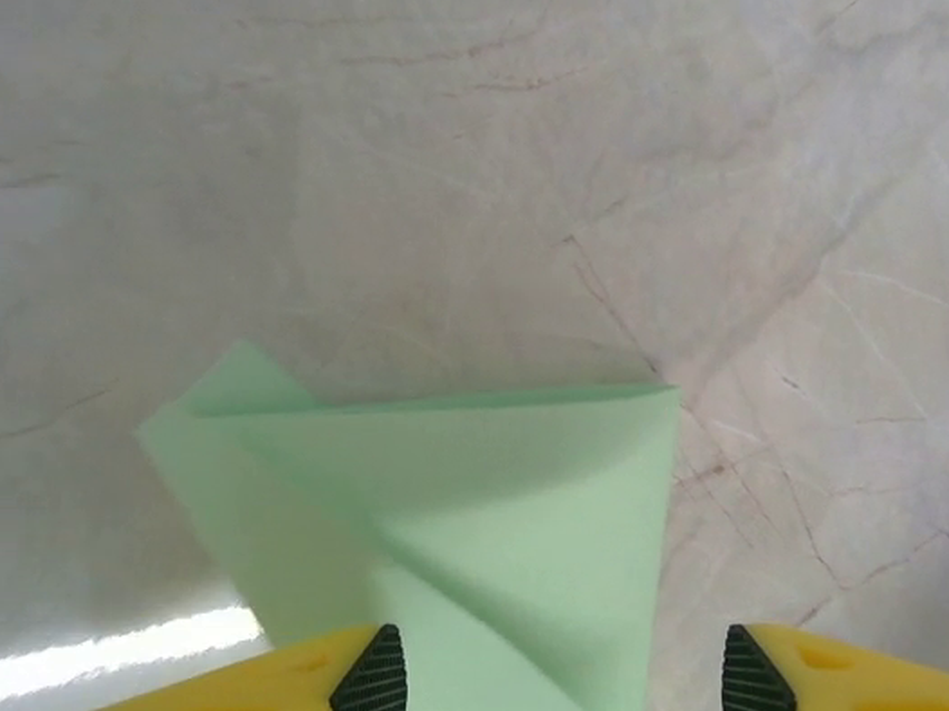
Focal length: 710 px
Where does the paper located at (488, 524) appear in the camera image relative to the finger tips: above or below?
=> Above.
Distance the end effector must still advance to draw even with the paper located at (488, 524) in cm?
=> Approximately 3.2 centimeters.
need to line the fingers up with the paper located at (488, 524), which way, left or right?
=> Left.
